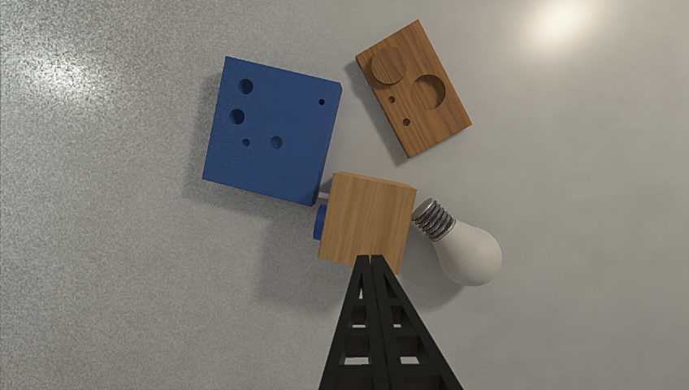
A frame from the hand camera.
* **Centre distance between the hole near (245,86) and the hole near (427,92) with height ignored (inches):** 5.9 inches
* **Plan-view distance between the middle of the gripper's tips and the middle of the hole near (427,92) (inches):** 4.1 inches
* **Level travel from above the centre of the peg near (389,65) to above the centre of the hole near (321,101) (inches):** 2.4 inches
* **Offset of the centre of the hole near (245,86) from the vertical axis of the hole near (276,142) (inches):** 2.0 inches
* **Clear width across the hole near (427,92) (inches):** 1.1 inches
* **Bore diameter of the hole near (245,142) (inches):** 0.3 inches
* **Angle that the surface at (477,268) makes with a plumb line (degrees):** 82 degrees
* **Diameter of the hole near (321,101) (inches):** 0.2 inches
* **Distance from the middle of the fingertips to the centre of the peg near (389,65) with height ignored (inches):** 4.5 inches
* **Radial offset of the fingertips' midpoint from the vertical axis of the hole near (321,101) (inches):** 3.6 inches
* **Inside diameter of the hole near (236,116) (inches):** 0.5 inches
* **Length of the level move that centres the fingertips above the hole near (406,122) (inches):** 3.0 inches
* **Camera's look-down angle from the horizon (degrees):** 83 degrees
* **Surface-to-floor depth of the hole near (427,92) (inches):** 0.3 inches
